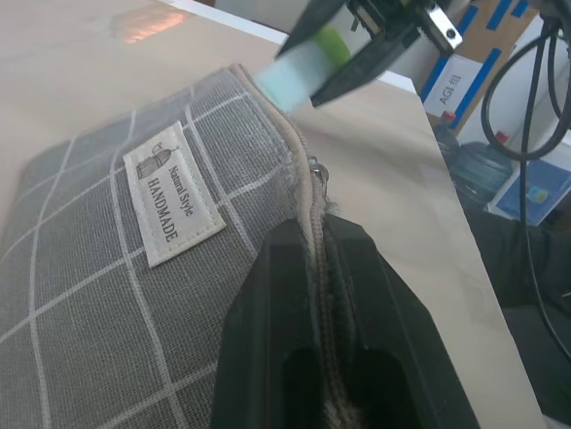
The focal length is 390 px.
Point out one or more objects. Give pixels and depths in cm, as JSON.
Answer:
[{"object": "grid pouch", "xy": [140, 269], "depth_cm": 11.8}]

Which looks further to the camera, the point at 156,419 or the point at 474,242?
the point at 474,242

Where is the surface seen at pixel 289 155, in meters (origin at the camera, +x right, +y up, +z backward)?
(0.001, 0.019, -0.119)

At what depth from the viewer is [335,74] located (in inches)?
8.59

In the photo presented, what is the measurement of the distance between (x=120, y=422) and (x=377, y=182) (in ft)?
0.884

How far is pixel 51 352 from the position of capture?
112mm

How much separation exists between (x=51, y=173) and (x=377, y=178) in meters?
0.242

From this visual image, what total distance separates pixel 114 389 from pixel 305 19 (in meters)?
0.207

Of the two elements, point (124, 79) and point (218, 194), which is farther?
point (124, 79)

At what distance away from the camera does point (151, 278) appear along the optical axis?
0.374ft

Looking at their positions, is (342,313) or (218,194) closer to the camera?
(342,313)

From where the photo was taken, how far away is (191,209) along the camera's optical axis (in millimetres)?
124

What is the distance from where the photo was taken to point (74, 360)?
108 mm

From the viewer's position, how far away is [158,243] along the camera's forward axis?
0.121 meters

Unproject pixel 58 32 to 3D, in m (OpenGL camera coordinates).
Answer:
(-0.231, 0.186, -0.375)

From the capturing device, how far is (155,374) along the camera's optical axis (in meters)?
0.098

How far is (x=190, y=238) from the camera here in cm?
11.7

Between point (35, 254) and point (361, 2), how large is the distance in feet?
0.692
